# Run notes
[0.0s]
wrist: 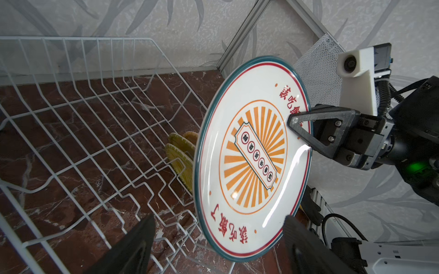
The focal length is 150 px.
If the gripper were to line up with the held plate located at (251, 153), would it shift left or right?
right

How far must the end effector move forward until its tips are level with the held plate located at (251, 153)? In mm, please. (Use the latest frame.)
81 millimeters

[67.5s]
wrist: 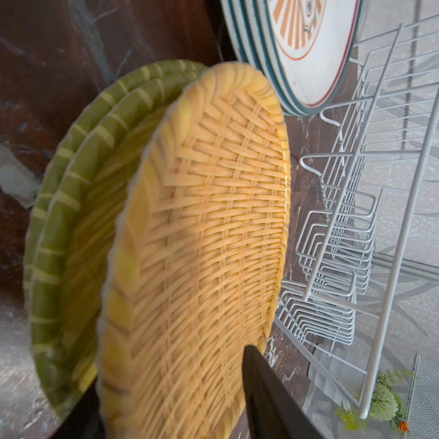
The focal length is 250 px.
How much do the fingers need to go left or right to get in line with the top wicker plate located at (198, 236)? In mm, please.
right: 5 millimeters

